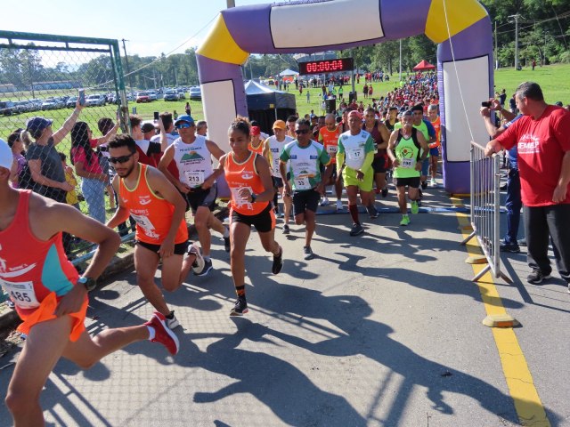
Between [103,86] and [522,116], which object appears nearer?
[522,116]

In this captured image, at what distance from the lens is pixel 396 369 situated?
3.65 m

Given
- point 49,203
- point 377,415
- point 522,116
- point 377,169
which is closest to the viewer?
point 49,203

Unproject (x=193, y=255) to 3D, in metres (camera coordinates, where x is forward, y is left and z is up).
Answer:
(5.11, 0.98, -0.45)

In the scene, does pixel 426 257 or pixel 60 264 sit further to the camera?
pixel 426 257

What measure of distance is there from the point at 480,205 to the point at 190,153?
395 centimetres

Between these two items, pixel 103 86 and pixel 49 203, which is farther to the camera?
pixel 103 86

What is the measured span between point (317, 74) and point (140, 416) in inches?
491

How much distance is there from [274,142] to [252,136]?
516mm

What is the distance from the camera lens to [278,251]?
559 centimetres

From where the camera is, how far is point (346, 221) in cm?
862

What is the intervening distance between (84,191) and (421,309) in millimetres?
5257

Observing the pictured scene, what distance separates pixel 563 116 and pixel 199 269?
4.17m

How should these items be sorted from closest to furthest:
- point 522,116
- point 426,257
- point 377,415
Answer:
point 377,415
point 522,116
point 426,257

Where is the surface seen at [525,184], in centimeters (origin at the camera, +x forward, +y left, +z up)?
(500, -252, 30)

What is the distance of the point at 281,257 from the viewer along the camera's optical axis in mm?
6168

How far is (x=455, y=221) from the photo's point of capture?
7.93m

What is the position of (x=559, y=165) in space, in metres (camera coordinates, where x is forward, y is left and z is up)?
(4.66, -2.69, 0.47)

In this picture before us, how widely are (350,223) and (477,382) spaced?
5.14m

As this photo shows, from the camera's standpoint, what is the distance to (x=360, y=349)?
4.02 m

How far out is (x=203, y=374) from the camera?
3805 mm

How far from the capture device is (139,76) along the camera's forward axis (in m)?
58.1

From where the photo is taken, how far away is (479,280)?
17.4ft
